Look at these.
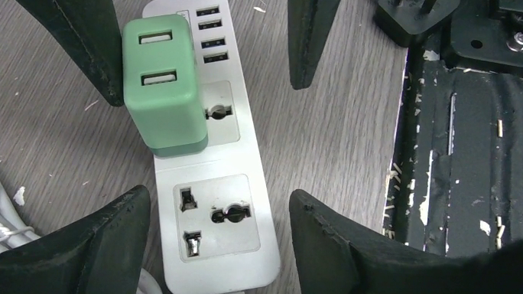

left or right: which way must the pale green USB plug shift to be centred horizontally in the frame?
Right

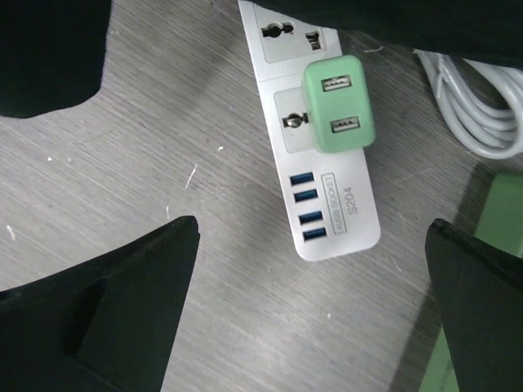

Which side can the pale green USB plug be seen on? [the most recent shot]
Right

